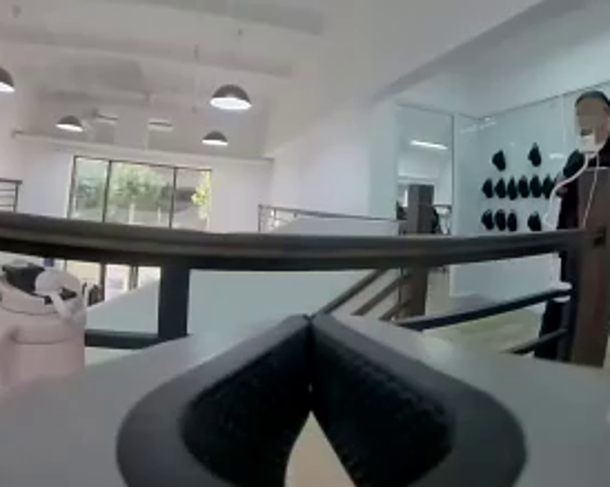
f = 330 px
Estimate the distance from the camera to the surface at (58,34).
~3.66 meters
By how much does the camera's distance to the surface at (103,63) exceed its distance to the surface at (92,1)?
~1.44 meters
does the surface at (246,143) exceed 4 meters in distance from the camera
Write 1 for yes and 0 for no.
1
